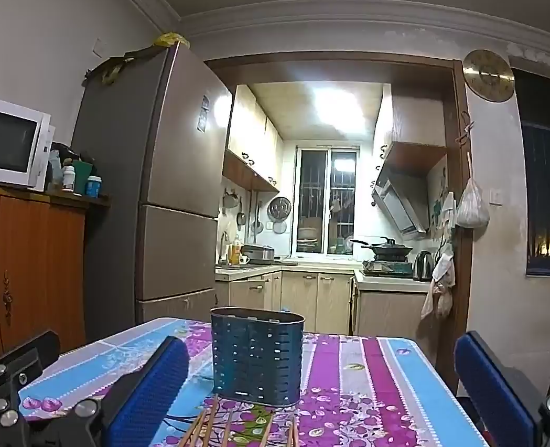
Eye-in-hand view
Question: Next: the spot at pixel (409, 142) or the spot at pixel (506, 178), which is closer to the camera?
(a) the spot at pixel (506, 178)
(b) the spot at pixel (409, 142)
Answer: a

Question: does the spot at pixel (81, 176) exceed 2 metres in distance from the camera
(a) No
(b) Yes
Answer: a

Question: Seen from the camera, which is farther off, the spot at pixel (327, 111) or the spot at pixel (418, 51)?
(a) the spot at pixel (418, 51)
(b) the spot at pixel (327, 111)
Answer: b

Question: Determine whether the spot at pixel (548, 102) or the spot at pixel (354, 101) is closer to the camera.
(a) the spot at pixel (354, 101)
(b) the spot at pixel (548, 102)
Answer: b

Question: Quick check: how far is the spot at pixel (409, 142) from the spot at pixel (354, 101)?
(a) 0.80 metres
(b) 1.60 metres
(c) 1.13 metres
Answer: c

